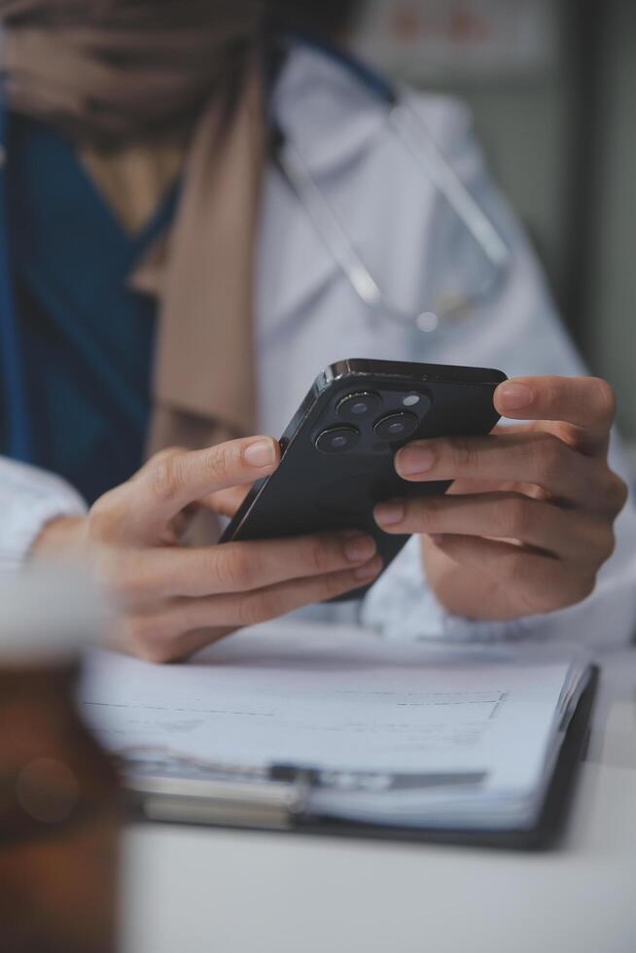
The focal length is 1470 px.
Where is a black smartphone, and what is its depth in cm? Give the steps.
Pixel: (363, 448)
Endpoints: (223, 542), (499, 370)
Size in the image = sqrt((499 - 223)**2 + (542 - 370)**2) = 325 px
Physical size ~ 13.4 cm
Depth = focal length * physical size / size in the image = 1470 * 13.4 / 325 = 60.6 cm
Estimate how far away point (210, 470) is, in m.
0.617
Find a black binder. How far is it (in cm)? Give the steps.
Pixel: (294, 787)
Endpoints: (134, 810), (570, 791)
Size in the image = sqrt((570 - 134)**2 + (810 - 791)**2) = 436 px
Physical size ~ 15.1 cm
Depth = focal length * physical size / size in the image = 1470 * 15.1 / 436 = 50.9 cm
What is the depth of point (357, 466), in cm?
62.7
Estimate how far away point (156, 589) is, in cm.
66.9
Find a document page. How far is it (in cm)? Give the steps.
Pixel: (337, 704)
Endpoints: (81, 696), (555, 712)
Size in the image = sqrt((555 - 81)**2 + (712 - 696)**2) = 474 px
Physical size ~ 19.4 cm
Depth = focal length * physical size / size in the image = 1470 * 19.4 / 474 = 60.2 cm
